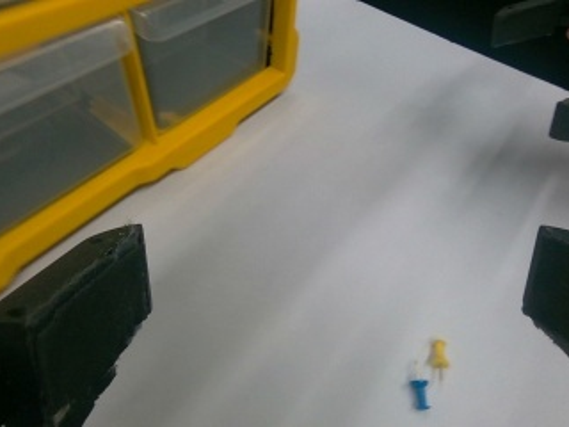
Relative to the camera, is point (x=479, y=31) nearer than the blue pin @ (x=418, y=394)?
no

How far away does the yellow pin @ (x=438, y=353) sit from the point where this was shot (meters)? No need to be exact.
~0.20 m

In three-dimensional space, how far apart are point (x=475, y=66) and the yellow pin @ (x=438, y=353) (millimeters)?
~315 mm

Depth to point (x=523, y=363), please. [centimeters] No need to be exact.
~20 cm

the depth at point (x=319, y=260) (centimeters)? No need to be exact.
~23 cm

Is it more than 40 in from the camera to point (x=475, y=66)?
no

